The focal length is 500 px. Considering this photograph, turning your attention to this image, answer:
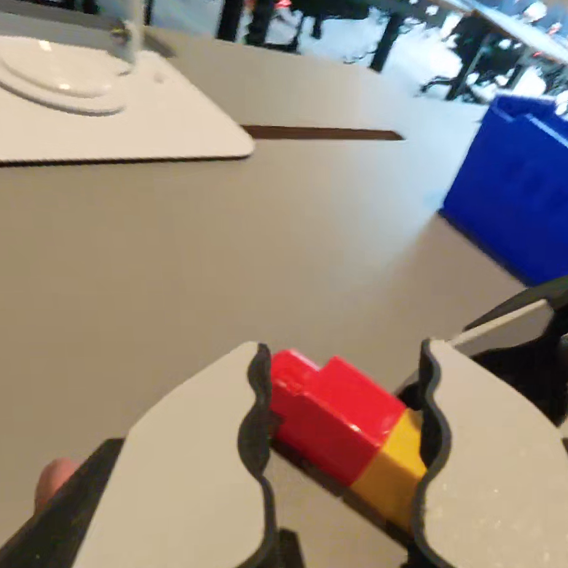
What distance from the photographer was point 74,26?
451mm

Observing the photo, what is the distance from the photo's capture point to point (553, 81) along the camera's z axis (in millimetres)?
4913

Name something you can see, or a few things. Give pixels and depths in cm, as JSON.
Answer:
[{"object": "blue bin", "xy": [538, 197], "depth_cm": 41.3}]

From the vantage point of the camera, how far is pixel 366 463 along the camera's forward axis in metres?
0.182

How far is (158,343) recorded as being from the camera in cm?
22.5

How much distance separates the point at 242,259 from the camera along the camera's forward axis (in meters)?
0.297

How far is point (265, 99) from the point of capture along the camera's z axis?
51.1 centimetres

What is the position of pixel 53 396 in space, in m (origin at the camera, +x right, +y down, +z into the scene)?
(-0.082, 0.043, 0.187)

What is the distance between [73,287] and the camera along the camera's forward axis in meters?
0.234

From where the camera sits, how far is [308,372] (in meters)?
0.200
